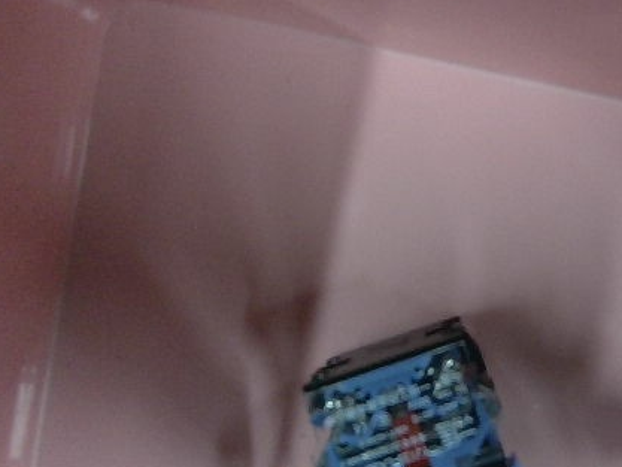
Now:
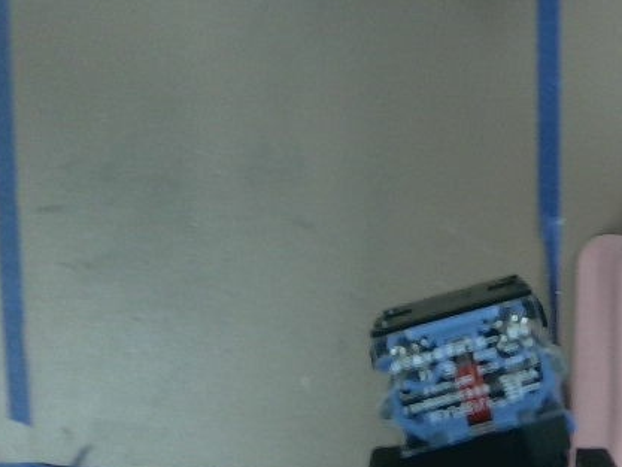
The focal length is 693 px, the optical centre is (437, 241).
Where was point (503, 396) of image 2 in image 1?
moved
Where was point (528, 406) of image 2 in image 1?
moved
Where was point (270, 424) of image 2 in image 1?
out of view
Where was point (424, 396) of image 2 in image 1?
moved
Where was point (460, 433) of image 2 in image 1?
moved
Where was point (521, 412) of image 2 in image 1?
moved
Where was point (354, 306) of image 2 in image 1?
out of view
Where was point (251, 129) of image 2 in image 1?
out of view
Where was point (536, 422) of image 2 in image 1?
moved
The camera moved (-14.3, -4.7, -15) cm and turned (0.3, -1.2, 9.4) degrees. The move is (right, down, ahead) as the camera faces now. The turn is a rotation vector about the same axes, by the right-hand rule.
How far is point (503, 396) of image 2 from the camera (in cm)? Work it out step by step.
Same point in image 1: it moved, so can't triangulate
Depth ≈ 13.5 cm
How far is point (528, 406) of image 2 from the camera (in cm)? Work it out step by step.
Same point in image 1: it moved, so can't triangulate
Depth ≈ 13.4 cm
